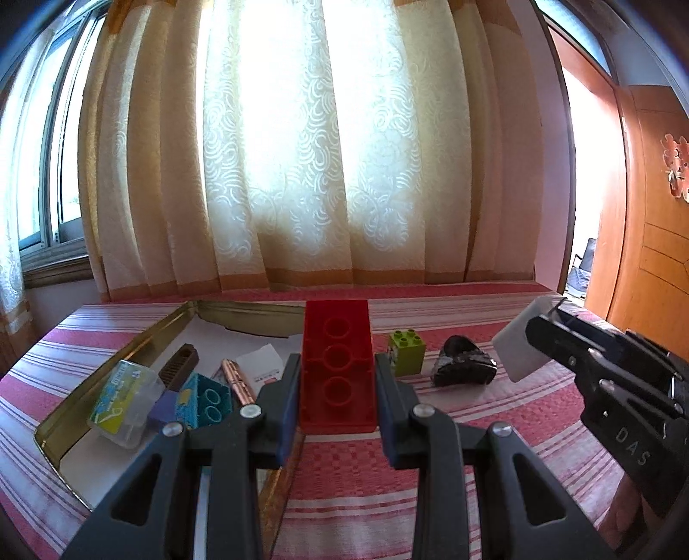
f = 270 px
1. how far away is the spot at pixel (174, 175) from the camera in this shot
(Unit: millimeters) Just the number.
355
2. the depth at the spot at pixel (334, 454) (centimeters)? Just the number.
17.4
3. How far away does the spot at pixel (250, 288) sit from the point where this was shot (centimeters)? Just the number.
47.4
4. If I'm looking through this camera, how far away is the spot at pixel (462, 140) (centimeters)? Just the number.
40.7
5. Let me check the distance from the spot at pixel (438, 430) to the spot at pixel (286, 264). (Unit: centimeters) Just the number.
44.4
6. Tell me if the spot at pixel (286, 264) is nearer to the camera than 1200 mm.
yes
